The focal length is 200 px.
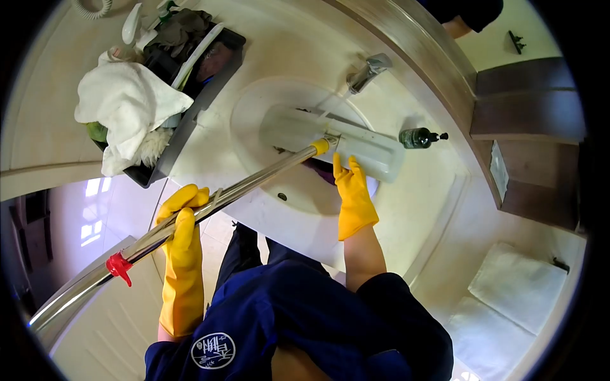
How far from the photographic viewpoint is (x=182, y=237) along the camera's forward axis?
0.22 metres

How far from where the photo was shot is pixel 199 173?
0.46 meters

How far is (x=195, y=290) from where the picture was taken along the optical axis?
0.25m

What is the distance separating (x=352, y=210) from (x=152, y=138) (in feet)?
1.57

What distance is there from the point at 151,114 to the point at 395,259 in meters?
0.82

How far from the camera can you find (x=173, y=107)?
0.32m

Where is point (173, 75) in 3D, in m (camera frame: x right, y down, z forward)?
(-0.278, -0.254, 0.334)

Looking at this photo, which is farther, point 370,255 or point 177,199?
point 370,255

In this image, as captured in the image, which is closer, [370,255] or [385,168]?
[370,255]

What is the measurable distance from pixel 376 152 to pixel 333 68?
0.905ft

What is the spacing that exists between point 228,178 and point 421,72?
0.50 metres

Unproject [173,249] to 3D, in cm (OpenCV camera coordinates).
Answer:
(-16.2, 8.5, 21.5)

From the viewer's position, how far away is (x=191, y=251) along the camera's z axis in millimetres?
235

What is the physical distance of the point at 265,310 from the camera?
8.69 inches

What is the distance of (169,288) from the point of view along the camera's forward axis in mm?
232

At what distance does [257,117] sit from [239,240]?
507 millimetres

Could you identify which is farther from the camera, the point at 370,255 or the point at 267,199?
the point at 267,199

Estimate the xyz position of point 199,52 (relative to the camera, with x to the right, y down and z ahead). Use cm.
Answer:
(-20.5, -28.9, 31.1)

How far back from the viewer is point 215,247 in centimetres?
120.1

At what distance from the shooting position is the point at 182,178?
455 millimetres

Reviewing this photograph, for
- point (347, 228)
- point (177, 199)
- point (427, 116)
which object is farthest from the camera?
point (427, 116)

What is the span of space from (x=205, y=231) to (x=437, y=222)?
4.353 feet

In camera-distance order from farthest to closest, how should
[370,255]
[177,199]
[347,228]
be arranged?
[347,228] > [370,255] > [177,199]
